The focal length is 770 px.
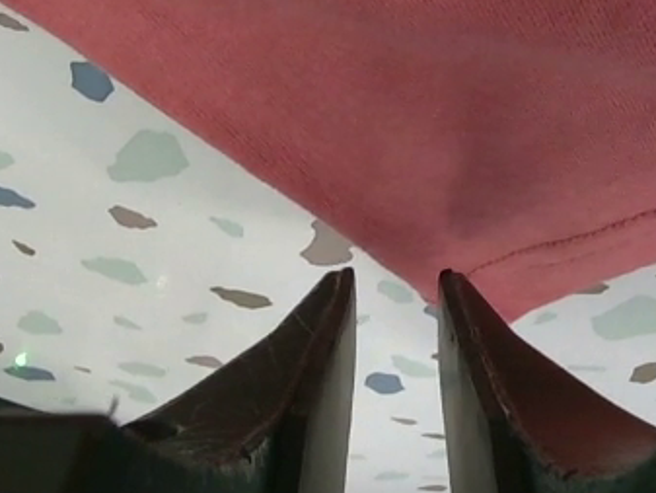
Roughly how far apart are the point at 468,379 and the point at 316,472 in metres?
0.021

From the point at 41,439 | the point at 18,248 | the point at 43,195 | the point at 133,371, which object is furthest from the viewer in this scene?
the point at 133,371

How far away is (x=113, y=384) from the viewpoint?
0.846 ft

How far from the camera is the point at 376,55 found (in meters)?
0.119

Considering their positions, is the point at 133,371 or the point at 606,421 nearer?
the point at 606,421

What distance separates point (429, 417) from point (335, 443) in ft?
0.469

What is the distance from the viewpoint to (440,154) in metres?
0.136

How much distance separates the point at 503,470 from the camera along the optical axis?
0.217ft

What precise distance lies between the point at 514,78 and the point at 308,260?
0.243 feet

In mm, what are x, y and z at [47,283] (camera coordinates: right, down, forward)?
(-71, 9, 203)

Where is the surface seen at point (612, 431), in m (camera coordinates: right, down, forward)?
(0.027, 0.017, 0.071)

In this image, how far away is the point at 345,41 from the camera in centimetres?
11.7

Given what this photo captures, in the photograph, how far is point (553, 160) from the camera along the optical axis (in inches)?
5.25

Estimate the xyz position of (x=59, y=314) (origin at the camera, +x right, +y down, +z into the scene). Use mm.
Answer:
(-72, 18, 217)

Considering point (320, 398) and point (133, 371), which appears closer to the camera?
point (320, 398)

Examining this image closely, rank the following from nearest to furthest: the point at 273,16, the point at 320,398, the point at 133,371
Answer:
the point at 320,398 < the point at 273,16 < the point at 133,371

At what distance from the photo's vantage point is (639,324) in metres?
0.185

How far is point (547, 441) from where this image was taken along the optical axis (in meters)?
0.068

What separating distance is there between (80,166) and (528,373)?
103 mm

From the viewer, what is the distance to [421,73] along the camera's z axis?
0.395ft

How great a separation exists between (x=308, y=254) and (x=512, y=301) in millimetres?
48

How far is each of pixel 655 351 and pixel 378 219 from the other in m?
0.094

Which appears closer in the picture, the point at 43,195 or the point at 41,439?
the point at 41,439
